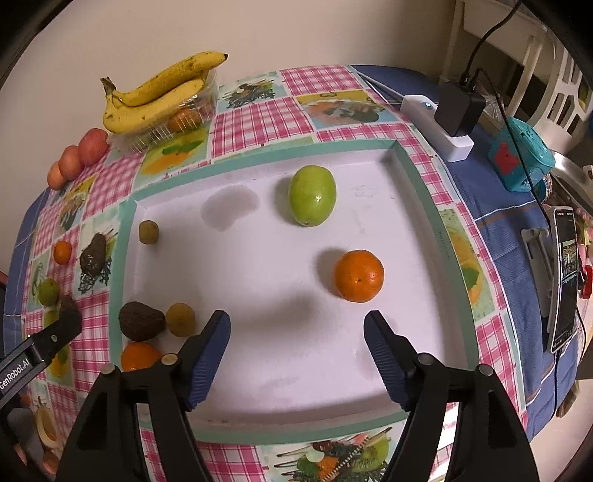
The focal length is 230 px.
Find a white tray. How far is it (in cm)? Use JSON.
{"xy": [297, 369], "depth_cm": 15.0}
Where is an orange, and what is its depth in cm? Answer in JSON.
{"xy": [359, 273], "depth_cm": 14.3}
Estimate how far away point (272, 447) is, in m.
0.127
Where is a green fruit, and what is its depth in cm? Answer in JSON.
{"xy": [311, 193], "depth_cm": 16.3}
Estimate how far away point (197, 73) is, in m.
0.231
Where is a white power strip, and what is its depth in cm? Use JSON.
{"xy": [418, 109], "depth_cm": 22.3}
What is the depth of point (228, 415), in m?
0.139
